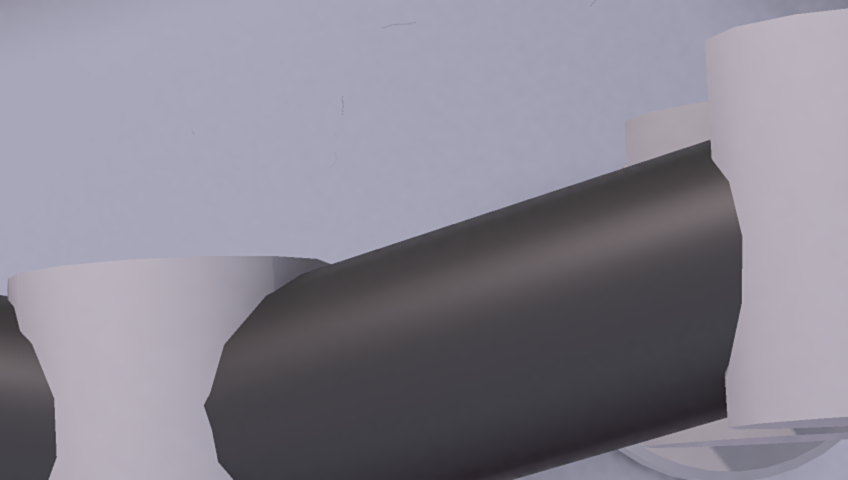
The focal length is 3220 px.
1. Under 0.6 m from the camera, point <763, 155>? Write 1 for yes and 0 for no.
0
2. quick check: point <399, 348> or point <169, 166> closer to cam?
point <399, 348>
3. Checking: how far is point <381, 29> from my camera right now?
1.33 m
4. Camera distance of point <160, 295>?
1.02 m
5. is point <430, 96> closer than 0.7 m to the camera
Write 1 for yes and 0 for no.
0
